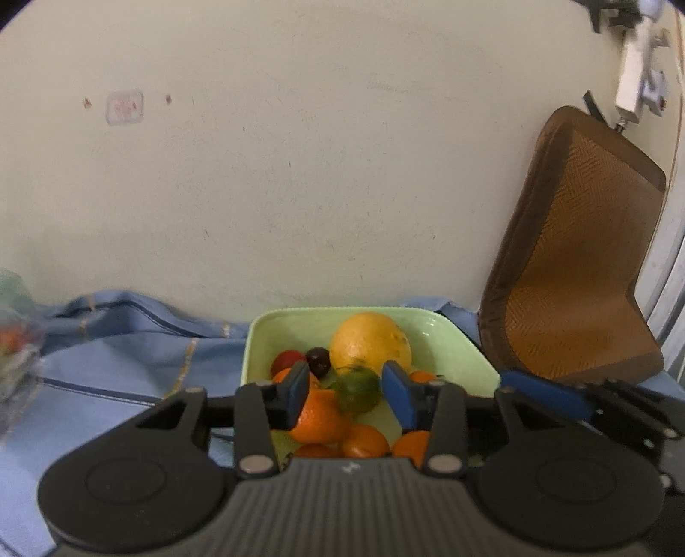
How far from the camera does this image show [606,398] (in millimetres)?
118

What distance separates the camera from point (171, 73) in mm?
161

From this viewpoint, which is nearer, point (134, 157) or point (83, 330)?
point (134, 157)

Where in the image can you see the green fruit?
[356, 389]

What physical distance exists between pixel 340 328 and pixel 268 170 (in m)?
0.131

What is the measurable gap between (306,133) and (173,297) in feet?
0.596

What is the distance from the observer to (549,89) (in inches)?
8.56

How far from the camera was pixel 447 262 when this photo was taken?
0.298 meters

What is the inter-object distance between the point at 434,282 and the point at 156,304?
0.265m

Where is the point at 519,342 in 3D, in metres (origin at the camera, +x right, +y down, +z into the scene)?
(0.186, 0.053, 0.316)

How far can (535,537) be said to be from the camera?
0.112 feet

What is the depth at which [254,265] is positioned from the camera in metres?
0.260

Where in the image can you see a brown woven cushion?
[578, 261]

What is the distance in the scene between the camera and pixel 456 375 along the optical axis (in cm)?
24.2

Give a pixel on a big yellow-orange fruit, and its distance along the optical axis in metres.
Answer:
(370,345), 0.224 metres

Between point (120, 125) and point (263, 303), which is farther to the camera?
point (263, 303)

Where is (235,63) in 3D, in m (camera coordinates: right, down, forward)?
(-0.082, -0.164, 0.171)

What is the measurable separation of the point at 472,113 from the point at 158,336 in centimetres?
33.3

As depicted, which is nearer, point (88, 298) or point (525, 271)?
point (88, 298)

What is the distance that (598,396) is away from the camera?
121 mm

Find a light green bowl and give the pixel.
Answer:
[257, 339]
